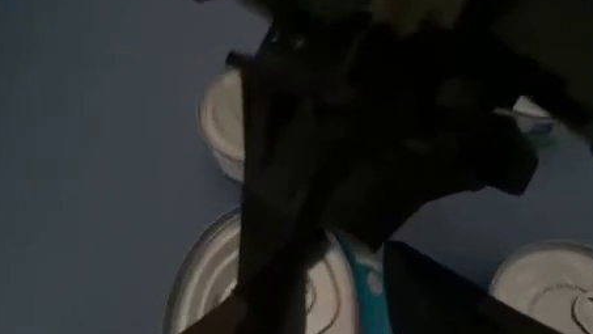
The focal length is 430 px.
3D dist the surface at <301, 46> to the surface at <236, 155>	0.13 meters
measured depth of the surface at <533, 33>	0.11 meters
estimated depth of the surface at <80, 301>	0.23 meters
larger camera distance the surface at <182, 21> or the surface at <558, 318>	the surface at <182, 21>
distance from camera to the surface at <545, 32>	0.11 meters
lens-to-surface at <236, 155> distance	0.24 meters
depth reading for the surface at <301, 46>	0.11 meters
